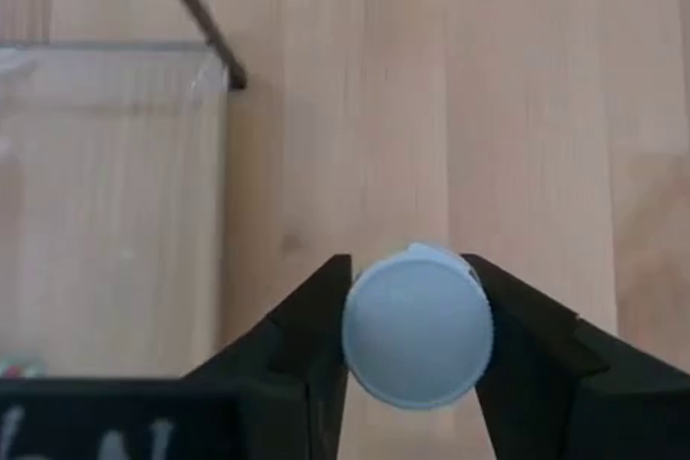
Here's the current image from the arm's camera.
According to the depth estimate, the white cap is 82 mm from the camera.
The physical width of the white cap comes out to 26 mm.
